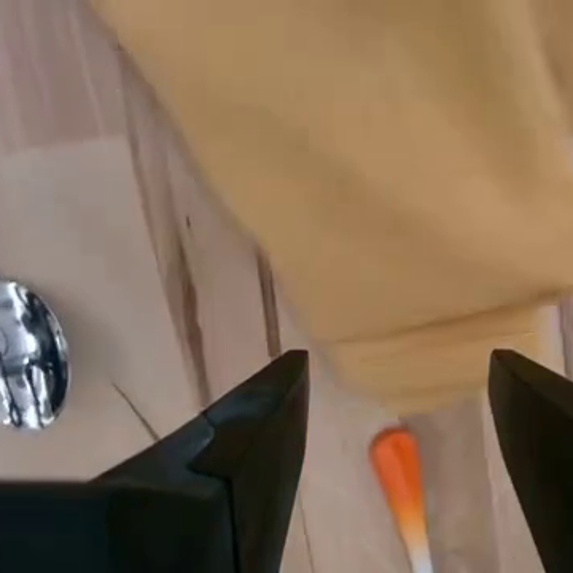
- Which arrow key, right or left, moves a cursor on this image from the orange-handled utensil at x=397, y=468 toward the spoon at x=10, y=358?
- Left
- If the orange-handled utensil at x=397, y=468 is dragged toward the spoon at x=10, y=358, which side of the orange-handled utensil at x=397, y=468 leads, right or left?
- Left
